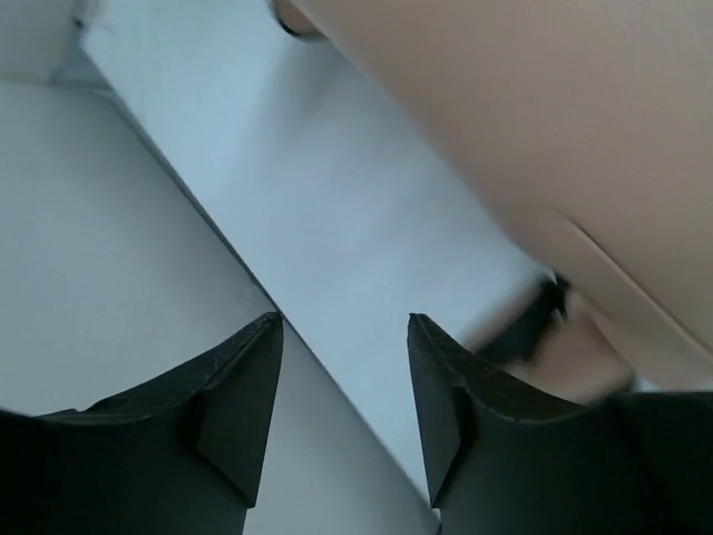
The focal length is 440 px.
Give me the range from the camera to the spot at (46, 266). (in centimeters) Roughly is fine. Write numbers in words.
forty-three centimetres
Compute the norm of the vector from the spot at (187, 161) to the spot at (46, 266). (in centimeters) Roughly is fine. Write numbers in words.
seventeen centimetres
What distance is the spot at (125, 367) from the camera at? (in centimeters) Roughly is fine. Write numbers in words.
forty-one centimetres
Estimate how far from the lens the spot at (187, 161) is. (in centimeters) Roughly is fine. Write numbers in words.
forty-seven centimetres
